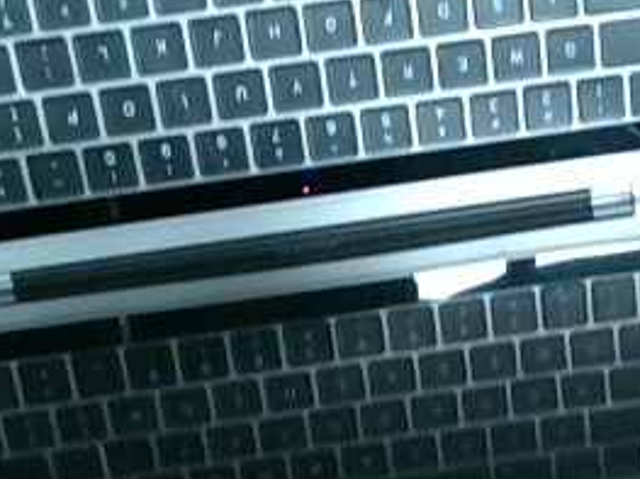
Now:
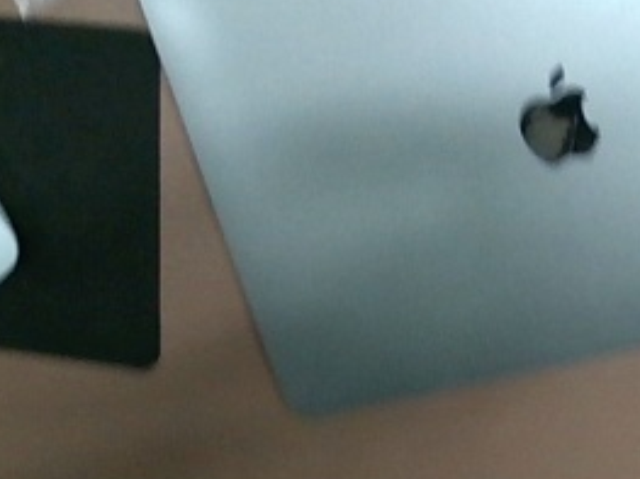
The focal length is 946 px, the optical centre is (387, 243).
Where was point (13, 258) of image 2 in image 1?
out of view
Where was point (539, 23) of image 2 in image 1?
out of view
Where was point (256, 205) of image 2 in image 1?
out of view
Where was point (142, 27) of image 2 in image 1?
out of view
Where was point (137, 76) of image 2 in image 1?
out of view
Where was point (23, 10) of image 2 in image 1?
out of view
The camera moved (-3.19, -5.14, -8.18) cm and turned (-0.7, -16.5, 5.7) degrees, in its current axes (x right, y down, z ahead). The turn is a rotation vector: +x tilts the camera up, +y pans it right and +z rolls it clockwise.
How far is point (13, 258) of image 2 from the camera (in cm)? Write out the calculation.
Match in image 1: out of view, so can't triangulate
Estimated depth ≈ 43.3 cm
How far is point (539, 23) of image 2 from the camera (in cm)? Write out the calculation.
Match in image 1: out of view, so can't triangulate
Estimated depth ≈ 37.4 cm
